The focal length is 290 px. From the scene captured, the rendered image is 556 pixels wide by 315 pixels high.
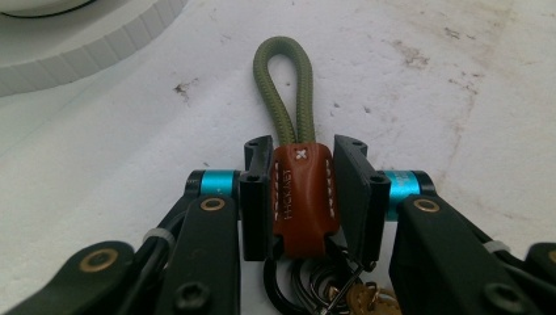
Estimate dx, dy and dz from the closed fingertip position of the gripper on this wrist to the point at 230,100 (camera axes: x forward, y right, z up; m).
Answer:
(0.018, -0.032, 0.034)

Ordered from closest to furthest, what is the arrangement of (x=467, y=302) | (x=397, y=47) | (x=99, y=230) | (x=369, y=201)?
(x=467, y=302), (x=369, y=201), (x=99, y=230), (x=397, y=47)

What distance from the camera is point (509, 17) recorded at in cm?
15.9

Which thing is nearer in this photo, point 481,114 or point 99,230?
point 99,230

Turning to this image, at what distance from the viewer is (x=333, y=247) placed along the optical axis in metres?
0.081

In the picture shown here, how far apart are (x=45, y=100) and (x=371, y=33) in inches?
6.55

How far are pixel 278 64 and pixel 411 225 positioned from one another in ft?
0.335

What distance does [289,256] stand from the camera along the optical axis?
84 millimetres

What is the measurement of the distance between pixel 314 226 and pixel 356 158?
0.023 metres

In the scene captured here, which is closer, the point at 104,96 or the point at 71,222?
the point at 71,222

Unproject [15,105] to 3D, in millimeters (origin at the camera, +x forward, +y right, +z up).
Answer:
(132, -123, 24)

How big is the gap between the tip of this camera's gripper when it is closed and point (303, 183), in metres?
0.026

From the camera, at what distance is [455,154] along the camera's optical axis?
118mm

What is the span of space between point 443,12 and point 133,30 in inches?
6.68

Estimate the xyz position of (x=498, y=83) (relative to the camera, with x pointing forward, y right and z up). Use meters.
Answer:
(0.136, 0.106, 0.036)

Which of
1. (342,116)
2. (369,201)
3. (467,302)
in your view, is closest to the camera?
(467,302)

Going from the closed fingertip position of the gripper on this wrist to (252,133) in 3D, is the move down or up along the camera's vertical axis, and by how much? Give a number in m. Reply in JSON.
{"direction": "up", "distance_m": 0.018}

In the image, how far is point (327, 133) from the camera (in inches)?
4.75

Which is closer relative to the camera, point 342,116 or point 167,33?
point 342,116

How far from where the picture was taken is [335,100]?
13.1 cm

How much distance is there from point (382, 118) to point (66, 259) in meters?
0.135

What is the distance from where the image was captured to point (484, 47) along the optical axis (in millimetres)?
147

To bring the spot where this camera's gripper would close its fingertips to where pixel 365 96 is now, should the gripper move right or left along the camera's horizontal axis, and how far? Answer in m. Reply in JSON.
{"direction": "right", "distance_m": 0.031}

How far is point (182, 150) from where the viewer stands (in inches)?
4.71

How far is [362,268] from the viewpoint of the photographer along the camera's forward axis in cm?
7.9

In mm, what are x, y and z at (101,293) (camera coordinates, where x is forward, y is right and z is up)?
(48, -30, -23)

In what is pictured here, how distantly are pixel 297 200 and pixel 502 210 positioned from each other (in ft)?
0.268
